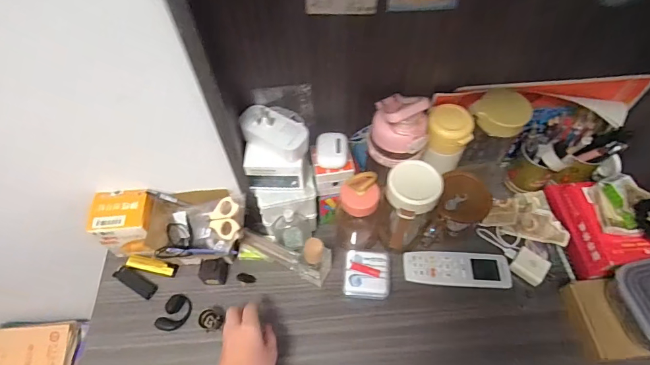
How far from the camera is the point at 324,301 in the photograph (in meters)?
0.584

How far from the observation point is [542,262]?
1.943ft

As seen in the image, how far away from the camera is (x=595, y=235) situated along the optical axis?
0.559 meters

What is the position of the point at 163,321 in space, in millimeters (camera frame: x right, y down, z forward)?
(-240, 207, 576)

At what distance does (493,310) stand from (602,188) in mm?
239

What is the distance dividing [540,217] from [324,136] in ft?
1.191

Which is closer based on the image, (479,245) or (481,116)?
(481,116)

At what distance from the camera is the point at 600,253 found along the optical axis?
1.801ft

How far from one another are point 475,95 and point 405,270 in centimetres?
27.3

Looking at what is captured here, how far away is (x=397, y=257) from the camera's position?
0.613 metres

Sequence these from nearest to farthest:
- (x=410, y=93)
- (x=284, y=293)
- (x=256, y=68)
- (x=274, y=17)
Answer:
(x=274, y=17)
(x=256, y=68)
(x=410, y=93)
(x=284, y=293)

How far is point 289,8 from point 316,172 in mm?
220

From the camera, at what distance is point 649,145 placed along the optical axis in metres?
0.561

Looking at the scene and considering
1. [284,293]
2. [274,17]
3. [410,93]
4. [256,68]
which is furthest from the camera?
[284,293]

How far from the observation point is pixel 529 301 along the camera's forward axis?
1.932 ft

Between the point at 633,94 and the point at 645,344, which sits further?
the point at 633,94

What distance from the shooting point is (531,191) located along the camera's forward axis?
651 mm

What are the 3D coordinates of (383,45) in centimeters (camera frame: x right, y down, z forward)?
(7.1, -16.6, 47.1)

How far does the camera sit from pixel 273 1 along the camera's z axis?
414mm

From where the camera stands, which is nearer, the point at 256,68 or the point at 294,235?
the point at 256,68

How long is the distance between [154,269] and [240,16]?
0.410 meters

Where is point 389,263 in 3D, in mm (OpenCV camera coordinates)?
(102, 128, 612)

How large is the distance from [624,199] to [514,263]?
0.170 meters
